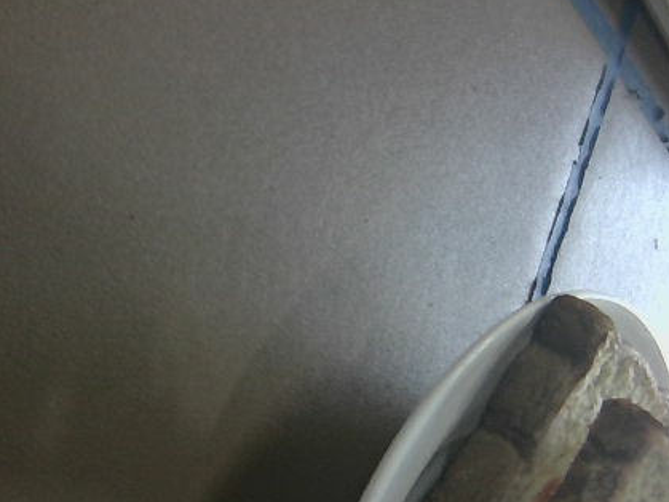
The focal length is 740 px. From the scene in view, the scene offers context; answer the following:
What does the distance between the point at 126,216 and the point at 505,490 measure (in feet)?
0.370

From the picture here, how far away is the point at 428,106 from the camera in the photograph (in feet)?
0.695

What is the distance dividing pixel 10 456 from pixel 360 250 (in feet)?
0.330

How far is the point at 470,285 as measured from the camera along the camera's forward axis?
23.4 cm

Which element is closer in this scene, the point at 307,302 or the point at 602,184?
the point at 307,302

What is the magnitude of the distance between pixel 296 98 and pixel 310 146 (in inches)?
0.47

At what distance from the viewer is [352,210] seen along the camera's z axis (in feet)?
0.635

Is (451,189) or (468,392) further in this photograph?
(451,189)

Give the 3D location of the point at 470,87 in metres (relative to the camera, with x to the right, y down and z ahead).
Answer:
(0.039, -0.048, 0.225)

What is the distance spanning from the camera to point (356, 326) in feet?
0.651

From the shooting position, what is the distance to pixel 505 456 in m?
0.187

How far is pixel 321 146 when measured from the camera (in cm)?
18.4

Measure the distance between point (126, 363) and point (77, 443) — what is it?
0.019 metres

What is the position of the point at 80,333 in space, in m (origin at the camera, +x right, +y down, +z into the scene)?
(-0.050, 0.016, 0.142)

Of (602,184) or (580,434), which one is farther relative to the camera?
(602,184)

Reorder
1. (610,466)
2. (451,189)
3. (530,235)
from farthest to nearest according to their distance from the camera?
(530,235) > (451,189) > (610,466)

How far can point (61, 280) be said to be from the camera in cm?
13.8

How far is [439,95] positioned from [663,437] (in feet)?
0.347

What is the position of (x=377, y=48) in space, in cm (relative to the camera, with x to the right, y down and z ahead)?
(1.1, -5.2, 19.6)

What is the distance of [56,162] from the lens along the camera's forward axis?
0.136m

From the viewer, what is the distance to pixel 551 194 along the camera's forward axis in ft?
0.866

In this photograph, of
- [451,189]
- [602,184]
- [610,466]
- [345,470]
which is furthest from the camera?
[602,184]

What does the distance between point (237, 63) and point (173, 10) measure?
0.061 feet
